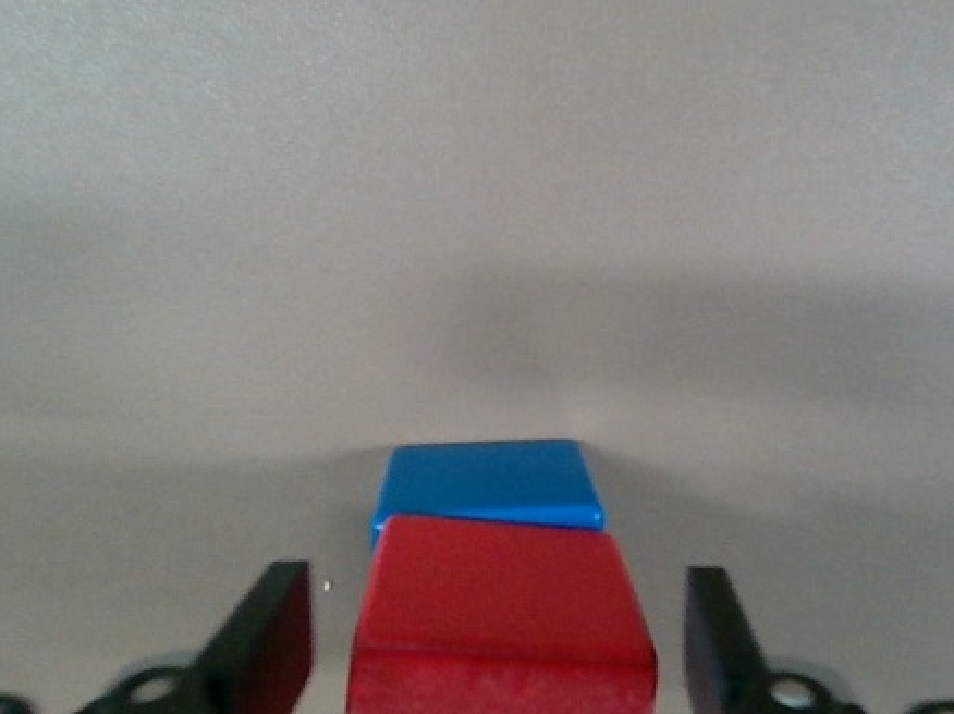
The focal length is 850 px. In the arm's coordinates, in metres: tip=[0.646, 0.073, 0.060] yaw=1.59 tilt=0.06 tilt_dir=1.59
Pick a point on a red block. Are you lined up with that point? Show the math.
Red block: at (504, 662)
Going straight down, the gripper lands at: (505, 604)
Gap right in the image ≈ 0.000 m
Gap up in the image ≈ 0.005 m (as if seen from straight overhead; perspective puts the point's pixel below the landing spot)
Image right, in the arm's axes = (cos(yaw), sin(yaw)) = (cos(1.59), sin(1.59)) = (-0.019, 1.000)
Image up, in the arm's axes = (-sin(yaw), cos(yaw)) = (-1.000, -0.019)
Move = gap right × image right + gap up × image up = 0.000 × (-0.019, 1.000) + 0.005 × (-1.000, -0.019) = (-0.005, 0.000) m
Target = tip + move = (0.646, 0.073) + (-0.005, 0.000) = (0.641, 0.073) m
Length of the move = √((-0.005)² + 0.000²) = 0.005 m
Lined up (within 0.02 m)? 0.005 < 0.02, so yes
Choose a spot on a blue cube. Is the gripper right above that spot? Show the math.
Blue cube: at (534, 479)
Going straight down, the gripper lands at: (505, 604)
Gap right in the image ≈ 0.007 m
Gap up in the image ≈ 0.012 m
Image right, in the arm's axes = (cos(yaw), sin(yaw)) = (cos(1.59), sin(1.59)) = (-0.019, 1.000)
Image up, in the arm's axes = (-sin(yaw), cos(yaw)) = (-1.000, -0.019)
Move = gap right × image right + gap up × image up = 0.007 × (-0.019, 1.000) + 0.012 × (-1.000, -0.019) = (-0.012, 0.007) m
Target = tip + move = (0.646, 0.073) + (-0.012, 0.007) = (0.634, 0.080) m
Length of the move = √((-0.012)² + 0.007²) = 0.014 m
Lined up (within 0.02 m)? 0.014 < 0.02, so yes
